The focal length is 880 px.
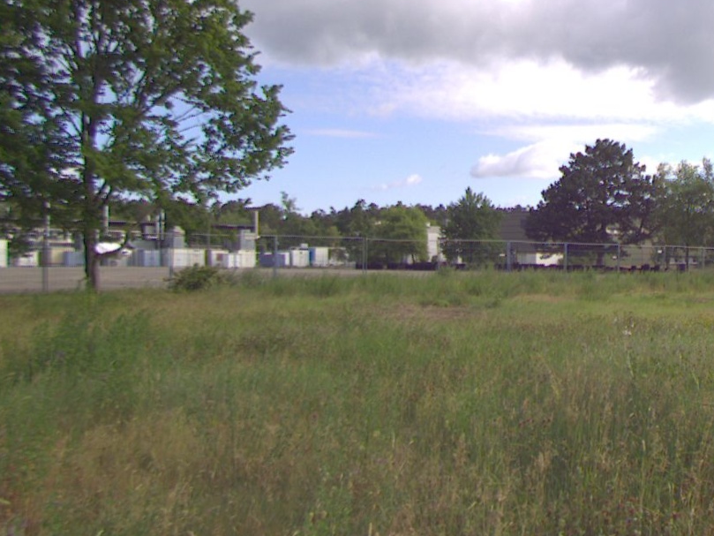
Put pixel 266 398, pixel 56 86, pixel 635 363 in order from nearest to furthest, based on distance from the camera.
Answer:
pixel 266 398 < pixel 635 363 < pixel 56 86

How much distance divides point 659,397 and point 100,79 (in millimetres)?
22041

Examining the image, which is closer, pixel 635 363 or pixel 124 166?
pixel 635 363

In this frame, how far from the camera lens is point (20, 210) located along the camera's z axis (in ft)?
85.5

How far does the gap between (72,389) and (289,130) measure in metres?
20.5

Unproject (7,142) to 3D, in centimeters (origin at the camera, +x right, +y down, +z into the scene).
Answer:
(-762, -272, 2168)

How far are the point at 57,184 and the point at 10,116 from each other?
5.66 ft

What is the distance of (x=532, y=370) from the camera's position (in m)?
7.53

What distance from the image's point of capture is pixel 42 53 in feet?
75.1

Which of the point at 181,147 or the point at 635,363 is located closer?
the point at 635,363

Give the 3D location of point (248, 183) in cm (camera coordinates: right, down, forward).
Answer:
(-305, -242, 2716)

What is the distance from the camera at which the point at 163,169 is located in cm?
2634

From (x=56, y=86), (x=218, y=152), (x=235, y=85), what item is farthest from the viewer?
(x=218, y=152)

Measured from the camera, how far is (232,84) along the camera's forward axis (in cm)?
2232

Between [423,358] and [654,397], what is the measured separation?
3.32m

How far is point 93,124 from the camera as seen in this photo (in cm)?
2471

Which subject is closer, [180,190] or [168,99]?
[180,190]

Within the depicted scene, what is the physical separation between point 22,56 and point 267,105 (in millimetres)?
6445

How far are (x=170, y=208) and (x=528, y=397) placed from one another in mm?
19574

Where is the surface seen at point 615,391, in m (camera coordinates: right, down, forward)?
(1.89, 0.87, 6.20)

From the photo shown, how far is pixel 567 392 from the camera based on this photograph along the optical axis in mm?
6507

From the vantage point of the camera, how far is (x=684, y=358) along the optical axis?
7.28 meters

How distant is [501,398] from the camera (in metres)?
6.62
